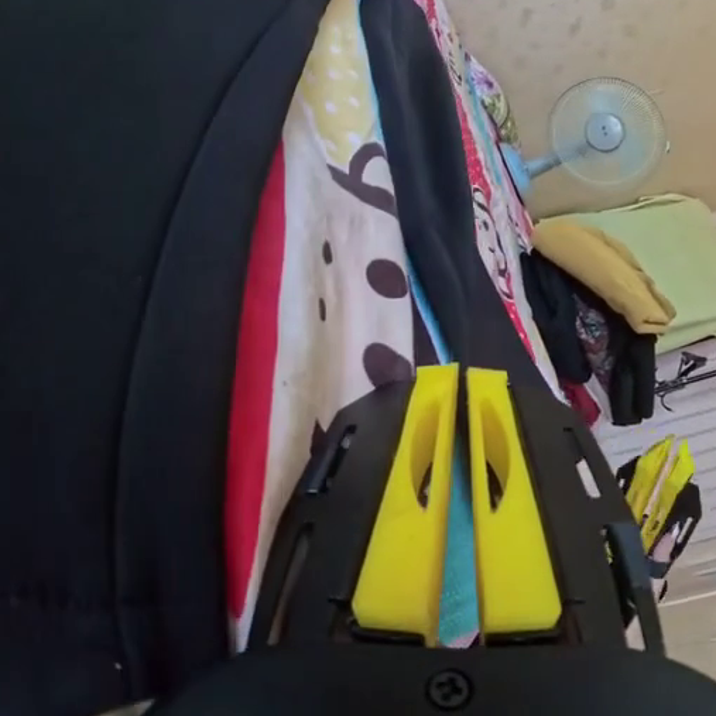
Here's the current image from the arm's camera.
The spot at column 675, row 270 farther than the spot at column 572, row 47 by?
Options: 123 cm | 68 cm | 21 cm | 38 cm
68 cm
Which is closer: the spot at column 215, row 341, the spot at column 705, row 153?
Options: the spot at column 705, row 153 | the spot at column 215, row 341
the spot at column 215, row 341
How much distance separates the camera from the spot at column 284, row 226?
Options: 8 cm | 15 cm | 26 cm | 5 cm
15 cm
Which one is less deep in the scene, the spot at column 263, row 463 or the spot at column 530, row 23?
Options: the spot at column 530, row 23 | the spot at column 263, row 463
the spot at column 263, row 463
